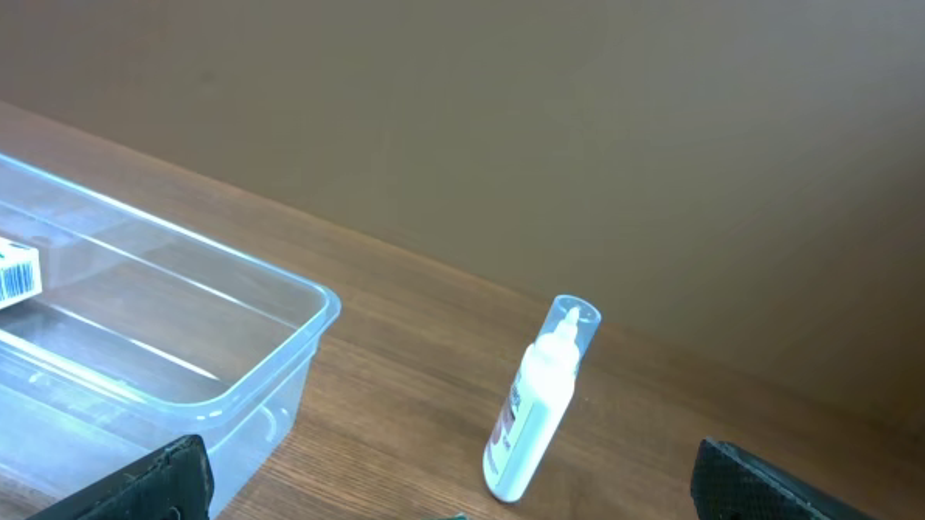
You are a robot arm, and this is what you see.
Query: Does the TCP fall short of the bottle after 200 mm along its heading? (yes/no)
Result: No
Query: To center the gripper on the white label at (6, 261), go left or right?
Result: left
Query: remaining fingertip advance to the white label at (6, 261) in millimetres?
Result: 218
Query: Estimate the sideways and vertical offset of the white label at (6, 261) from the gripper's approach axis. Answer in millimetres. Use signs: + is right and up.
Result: (-292, -51)
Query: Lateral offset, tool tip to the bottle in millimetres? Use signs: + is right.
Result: +41
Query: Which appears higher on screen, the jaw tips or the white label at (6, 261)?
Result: The white label at (6, 261)
